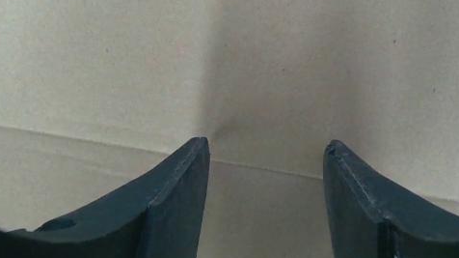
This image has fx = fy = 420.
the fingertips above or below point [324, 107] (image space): below
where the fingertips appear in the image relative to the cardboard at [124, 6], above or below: below
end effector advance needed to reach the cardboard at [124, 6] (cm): 5
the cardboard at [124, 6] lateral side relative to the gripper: left
